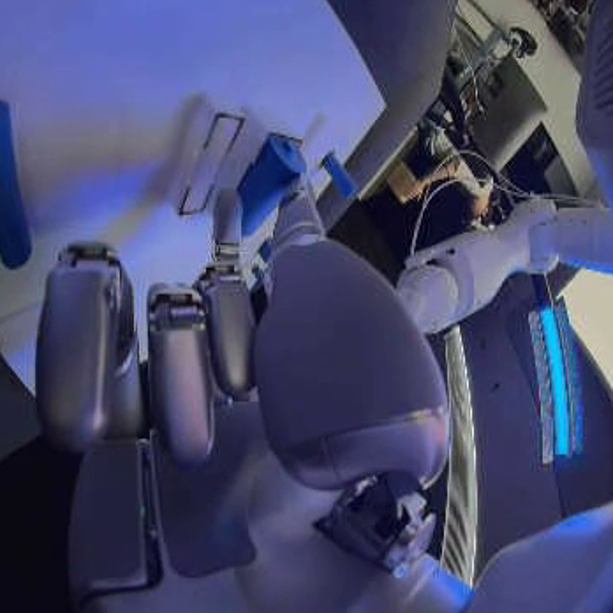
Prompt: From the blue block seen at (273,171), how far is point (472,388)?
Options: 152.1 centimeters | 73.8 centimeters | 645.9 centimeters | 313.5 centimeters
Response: 313.5 centimeters

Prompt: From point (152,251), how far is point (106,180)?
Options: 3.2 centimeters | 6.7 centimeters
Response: 6.7 centimeters

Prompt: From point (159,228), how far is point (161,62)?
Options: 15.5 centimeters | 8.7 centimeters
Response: 8.7 centimeters

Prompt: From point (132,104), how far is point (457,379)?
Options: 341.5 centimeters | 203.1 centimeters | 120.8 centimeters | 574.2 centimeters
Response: 341.5 centimeters

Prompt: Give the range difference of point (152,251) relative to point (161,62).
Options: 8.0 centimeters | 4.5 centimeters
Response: 8.0 centimeters

